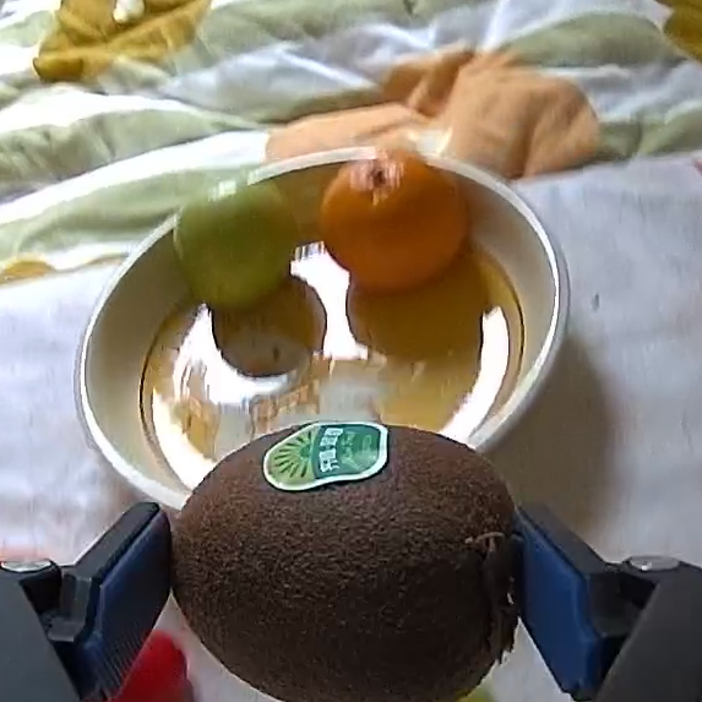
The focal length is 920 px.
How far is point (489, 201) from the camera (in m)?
0.38
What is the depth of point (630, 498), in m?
0.30
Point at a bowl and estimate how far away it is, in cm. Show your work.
Position in the image: (145, 333)
Edge pixels: (77, 361), (565, 272)
Span in pixels = sqrt((565 - 77)**2 + (361 - 272)**2) = 496 px
Real span ~ 19.9 cm
Distance from the camera = focal length * real span / span in pixels = 920 * 19.9 / 496 = 36.9 cm
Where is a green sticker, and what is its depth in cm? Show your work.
Position in the image: (335, 450)
Edge pixels: (263, 465), (387, 442)
Span in pixels = sqrt((387 - 263)**2 + (465 - 442)**2) = 126 px
Real span ~ 1.9 cm
Distance from the camera = focal length * real span / span in pixels = 920 * 1.9 / 126 = 13.9 cm
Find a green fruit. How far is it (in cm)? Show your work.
Position in the image: (240, 234)
Edge pixels: (184, 271), (297, 221)
Span in pixels = sqrt((297 - 184)**2 + (271 - 221)**2) = 124 px
Real span ~ 5.3 cm
Distance from the camera = focal length * real span / span in pixels = 920 * 5.3 / 124 = 39.3 cm
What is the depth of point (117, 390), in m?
0.37
